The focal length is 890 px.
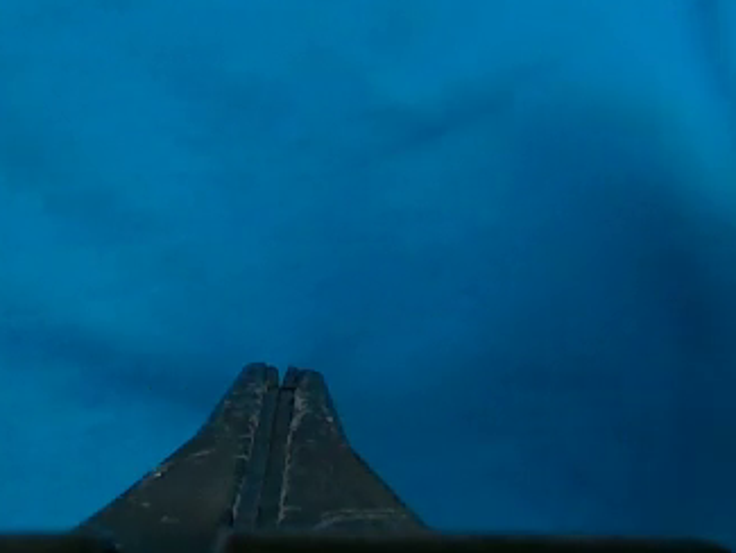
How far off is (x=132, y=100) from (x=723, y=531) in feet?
0.436

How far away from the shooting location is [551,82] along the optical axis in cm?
17.4

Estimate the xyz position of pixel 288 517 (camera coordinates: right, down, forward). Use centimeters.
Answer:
(-0.8, 2.3, 8.4)

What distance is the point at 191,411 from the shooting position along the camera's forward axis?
0.482 feet

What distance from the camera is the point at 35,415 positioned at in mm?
142

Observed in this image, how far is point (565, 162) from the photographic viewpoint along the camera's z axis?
0.171 m

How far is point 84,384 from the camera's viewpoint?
0.144 meters

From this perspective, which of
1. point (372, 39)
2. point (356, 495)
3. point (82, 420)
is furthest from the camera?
point (372, 39)

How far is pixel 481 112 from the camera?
0.170 metres

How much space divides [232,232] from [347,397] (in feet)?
0.115

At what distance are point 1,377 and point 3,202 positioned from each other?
0.097 feet

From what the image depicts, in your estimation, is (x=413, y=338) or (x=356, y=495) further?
(x=413, y=338)

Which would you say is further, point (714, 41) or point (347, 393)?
point (714, 41)

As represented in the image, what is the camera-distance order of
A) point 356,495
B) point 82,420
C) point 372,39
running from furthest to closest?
point 372,39 → point 82,420 → point 356,495

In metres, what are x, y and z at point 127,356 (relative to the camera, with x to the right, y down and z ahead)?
(-0.040, 0.013, 0.146)

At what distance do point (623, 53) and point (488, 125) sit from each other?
33mm

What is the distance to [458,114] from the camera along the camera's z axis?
169mm

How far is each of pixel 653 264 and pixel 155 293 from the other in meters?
0.092

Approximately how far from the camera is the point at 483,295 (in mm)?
163

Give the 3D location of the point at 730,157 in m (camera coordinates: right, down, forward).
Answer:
(0.070, -0.023, 0.176)

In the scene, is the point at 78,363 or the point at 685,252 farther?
the point at 685,252

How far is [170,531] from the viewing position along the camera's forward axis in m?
0.079

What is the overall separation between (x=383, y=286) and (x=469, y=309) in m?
0.016
